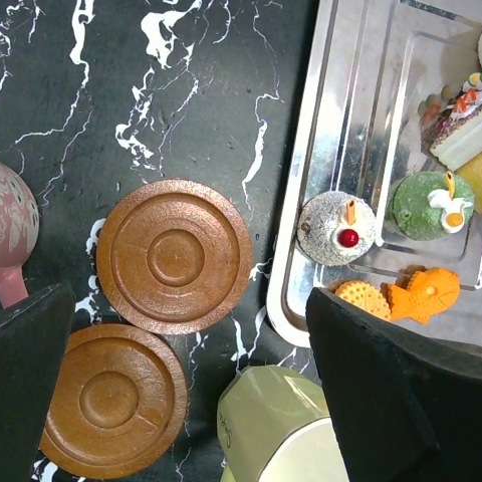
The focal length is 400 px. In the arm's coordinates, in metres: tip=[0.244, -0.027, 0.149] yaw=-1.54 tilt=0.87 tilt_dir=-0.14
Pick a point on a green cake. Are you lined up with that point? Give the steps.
Green cake: at (428, 213)
Spot straight below the gripper: (153, 268)
Gap right in the image: about 0.200 m
Gap up in the image: about 0.041 m
Image right, in the arm's axes = (cos(yaw), sin(yaw)) = (cos(-1.54), sin(-1.54)) = (0.031, -1.000)
Image up, in the arm's axes = (-sin(yaw), cos(yaw)) = (1.000, 0.031)
Move = gap right * image right + gap up * image up = 0.200 * (0.031, -1.000) + 0.041 * (1.000, 0.031) = (0.047, -0.199) m
Goal = tip + move = (0.244, -0.027) + (0.047, -0.199) = (0.291, -0.226) m
Length of the move = sqrt(0.047^2 + (-0.199)^2) = 0.204 m
Lined up (within 0.02 m)? 0.204 >= 0.02, so no
